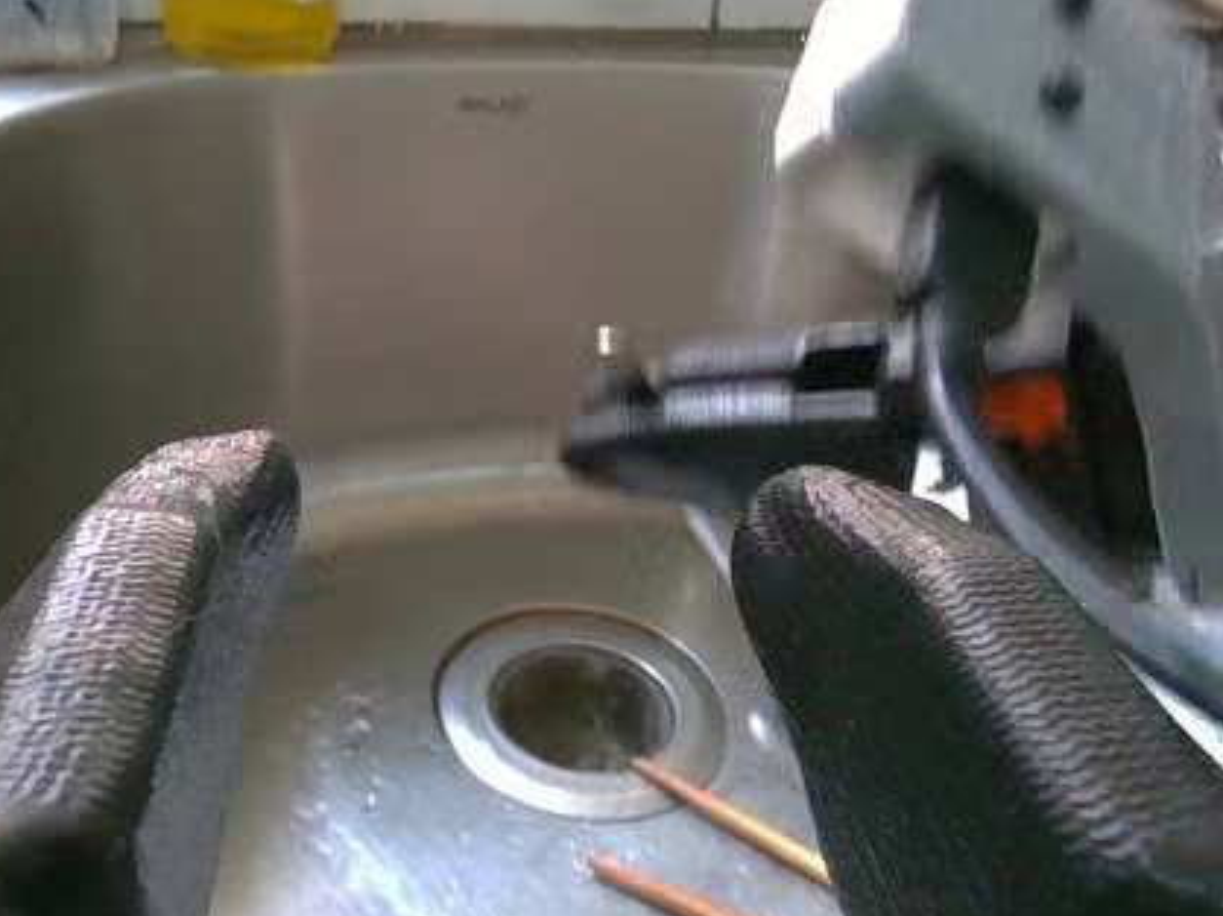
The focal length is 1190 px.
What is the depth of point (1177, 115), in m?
0.144
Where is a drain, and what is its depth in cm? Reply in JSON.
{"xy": [557, 697], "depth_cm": 44.2}
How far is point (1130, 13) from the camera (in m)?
0.147
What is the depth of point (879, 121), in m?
0.135
